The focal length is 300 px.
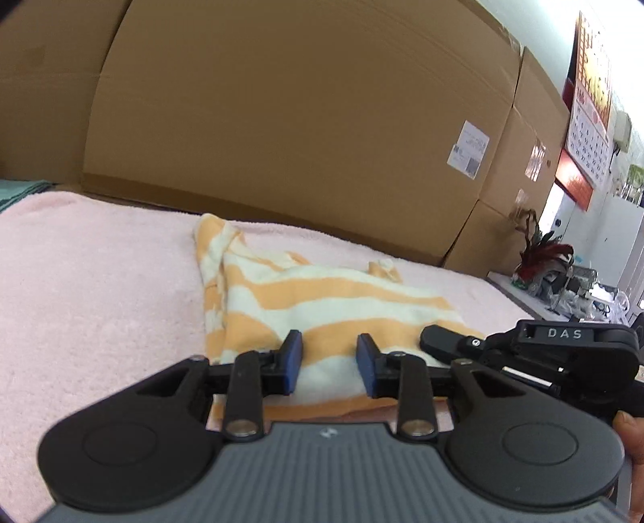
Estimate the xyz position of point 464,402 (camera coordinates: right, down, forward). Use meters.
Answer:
(0.037, 0.038, 0.073)

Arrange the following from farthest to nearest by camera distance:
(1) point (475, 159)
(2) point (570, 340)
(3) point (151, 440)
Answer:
(1) point (475, 159) → (2) point (570, 340) → (3) point (151, 440)

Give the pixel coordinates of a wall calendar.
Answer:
[587, 92]

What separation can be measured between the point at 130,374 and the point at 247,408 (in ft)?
0.342

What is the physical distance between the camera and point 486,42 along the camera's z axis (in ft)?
1.249

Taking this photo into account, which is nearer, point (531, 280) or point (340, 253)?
point (340, 253)

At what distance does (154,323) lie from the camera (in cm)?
16.7

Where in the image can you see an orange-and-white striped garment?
(322, 297)

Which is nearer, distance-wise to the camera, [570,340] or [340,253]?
[570,340]

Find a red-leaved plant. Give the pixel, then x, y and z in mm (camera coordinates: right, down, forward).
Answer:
[539, 257], at (482, -25, 578)

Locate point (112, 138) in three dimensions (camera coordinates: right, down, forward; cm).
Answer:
(-29.8, -17.5, 29.9)

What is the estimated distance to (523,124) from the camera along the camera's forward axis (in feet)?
1.598

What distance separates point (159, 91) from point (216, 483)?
41.8 cm

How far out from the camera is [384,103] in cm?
39.0

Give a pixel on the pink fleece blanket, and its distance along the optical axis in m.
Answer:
(101,281), 0.176 m

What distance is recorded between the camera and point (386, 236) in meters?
0.513

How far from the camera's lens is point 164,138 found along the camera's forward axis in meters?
0.328

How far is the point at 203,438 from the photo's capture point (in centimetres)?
5.5

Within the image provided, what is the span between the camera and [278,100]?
1.146 feet

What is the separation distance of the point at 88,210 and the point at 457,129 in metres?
0.553

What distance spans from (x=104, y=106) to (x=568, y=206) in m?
1.180
